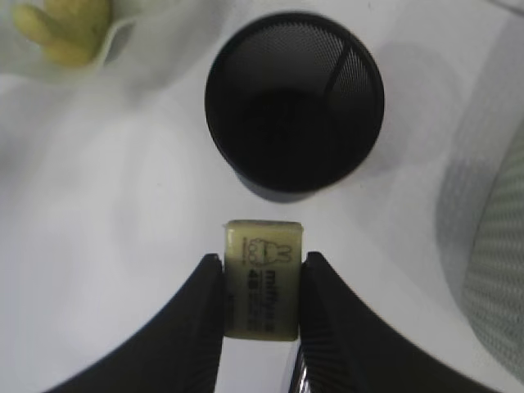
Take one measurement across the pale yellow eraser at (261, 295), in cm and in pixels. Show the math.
Physical size ≈ 3.3 cm
Opposite edges: (260, 340), (264, 220)
Apparent size = √((264 − 260)² + (340 − 220)²) = 120 px
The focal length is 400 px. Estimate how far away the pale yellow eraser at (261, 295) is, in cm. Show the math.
Depth = focal length × physical size ÷ apparent size = 400 × 3.3 ÷ 120 = 11.0 cm
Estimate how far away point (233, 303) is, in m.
0.111
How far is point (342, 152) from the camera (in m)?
0.253
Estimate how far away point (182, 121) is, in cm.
28.8
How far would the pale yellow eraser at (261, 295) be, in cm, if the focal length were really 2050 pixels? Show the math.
Depth = focal length × physical size ÷ apparent size = 2050 × 3.3 ÷ 120 = 56.4 cm
